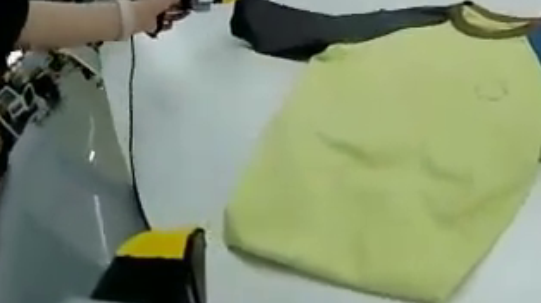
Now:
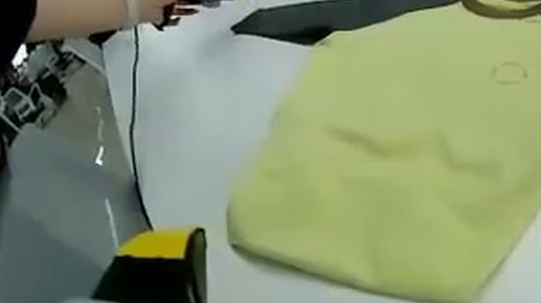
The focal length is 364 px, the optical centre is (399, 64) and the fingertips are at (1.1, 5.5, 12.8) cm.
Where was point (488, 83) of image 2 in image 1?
[471, 99]
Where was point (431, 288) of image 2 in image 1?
[411, 288]
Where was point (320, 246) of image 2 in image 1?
[310, 247]
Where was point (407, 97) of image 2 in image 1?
[395, 111]
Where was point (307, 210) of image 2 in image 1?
[299, 214]
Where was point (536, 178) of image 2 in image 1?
[511, 189]
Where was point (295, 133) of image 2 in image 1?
[289, 141]
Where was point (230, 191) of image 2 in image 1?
[227, 194]
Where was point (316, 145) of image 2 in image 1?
[308, 153]
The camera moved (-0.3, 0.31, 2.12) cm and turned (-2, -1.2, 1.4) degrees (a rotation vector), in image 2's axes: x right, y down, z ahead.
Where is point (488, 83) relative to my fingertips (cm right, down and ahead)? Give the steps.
In image 1: (471, 99)
Lens distortion: small
Corrected for the turn = (471, 99) rotated by (2, 1.2, -1.4) degrees = (479, 84)
Disparity in x = 479 - 488 = -9 px, too small to triangulate
Depth ≈ 31.0 cm
Right of the camera ≈ 7.8 cm
Down from the camera ≈ 1.6 cm
From the fingertips = (right, down, depth) - fingertips = (7.8, 1.6, 31.0) - (1.1, 5.5, 12.8) = (6.7, -3.9, 18.2) cm
Between the fingers? no
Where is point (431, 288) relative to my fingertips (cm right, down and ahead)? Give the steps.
In image 1: (411, 288)
Lens distortion: significant, but it mostly cancels in the depth
Corrected for the turn = (411, 288) rotated by (2, 1.2, -1.4) degrees = (424, 271)
Disparity in y = 271 - 288 = -17 px
Pixels from centre = 271 - 64 = 207 px
Depth = (focal length · move down - pixels from centre · move ahead) / disparity = (364 · 0.31 - 207 · 2.12) / (-17) = (112.84 - 438.84) / (-17) = -326 / (-17) = 19.2 cm
Right of the camera ≈ 2.0 cm
Down from the camera ≈ 13.7 cm
From the fingertips = (right, down, depth) - fingertips = (2.0, 13.7, 19.2) - (1.1, 5.5, 12.8) = (0.9, 8.2, 6.4) cm
Between the fingers? no
